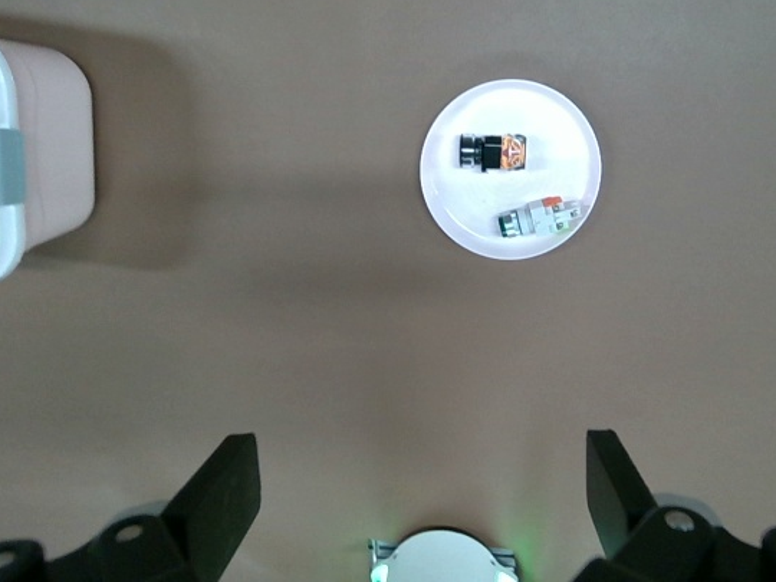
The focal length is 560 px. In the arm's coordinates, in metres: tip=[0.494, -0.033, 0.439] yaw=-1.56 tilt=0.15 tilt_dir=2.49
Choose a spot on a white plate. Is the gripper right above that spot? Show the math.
White plate: at (466, 200)
Where the gripper would land: (483, 198)
Gap right in the picture ~ -0.019 m
Gap up in the picture ~ -0.003 m
Picture right, in the arm's axes = (cos(yaw), sin(yaw)) = (cos(-1.56), sin(-1.56)) = (0.011, -1.000)
Picture up, in the arm's axes = (-sin(yaw), cos(yaw)) = (1.000, 0.011)
Move = gap right * picture right + gap up * picture up = -0.019 * (0.011, -1.000) + (-0.003) * (1.000, 0.011) = (-0.003, 0.019) m
New position = tip + move = (0.494, -0.033) + (-0.003, 0.019) = (0.491, -0.014) m
Distance to move = sqrt((-0.003)**2 + 0.019**2) = 0.019 m
Lined up (within 0.02 m)? 0.019 < 0.02, so yes
